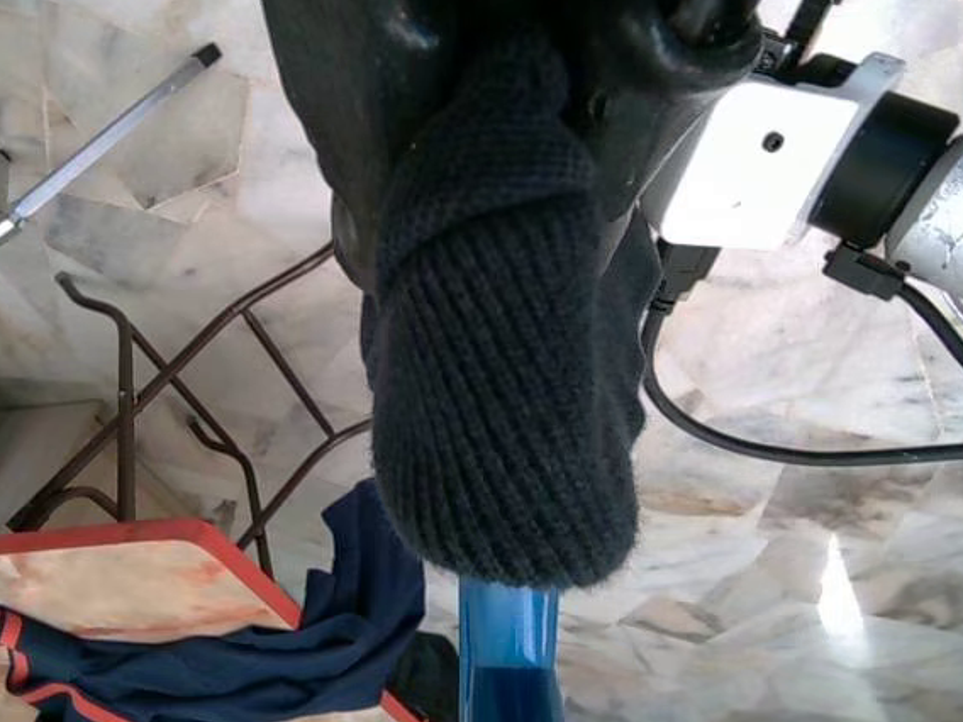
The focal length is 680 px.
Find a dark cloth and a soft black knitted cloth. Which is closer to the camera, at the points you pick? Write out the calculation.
Dark cloth: at (251, 673), depth ~ 63.8 cm
Soft black knitted cloth: at (504, 358), depth ~ 5.2 cm
Comparison: 5.2 < 63.8
Answer: soft black knitted cloth
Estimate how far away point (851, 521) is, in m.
1.412
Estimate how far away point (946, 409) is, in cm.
120.6
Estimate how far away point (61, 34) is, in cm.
90.2
